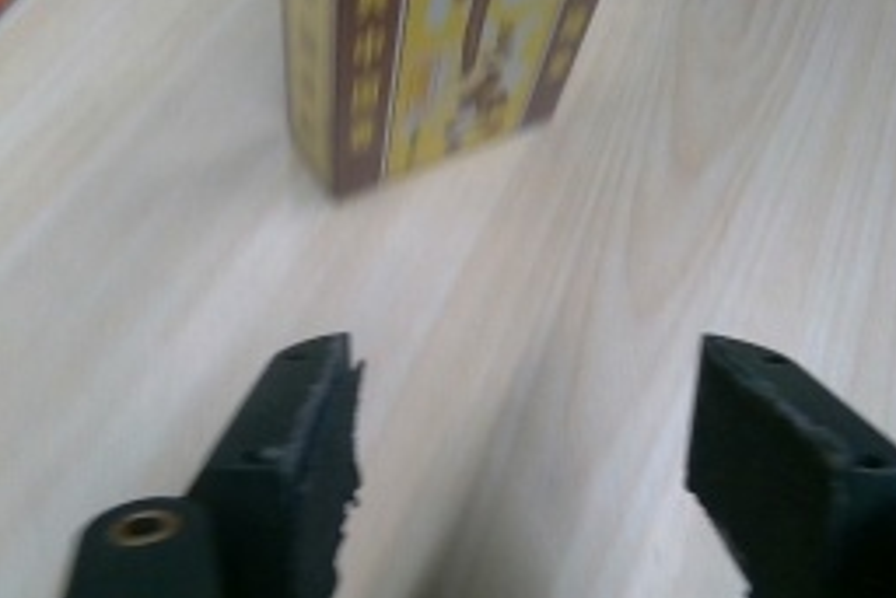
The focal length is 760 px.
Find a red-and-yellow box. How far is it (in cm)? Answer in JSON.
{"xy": [435, 12], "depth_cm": 13.4}
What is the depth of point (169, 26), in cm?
17.7
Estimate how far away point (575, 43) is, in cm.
16.3
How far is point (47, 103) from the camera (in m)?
0.162
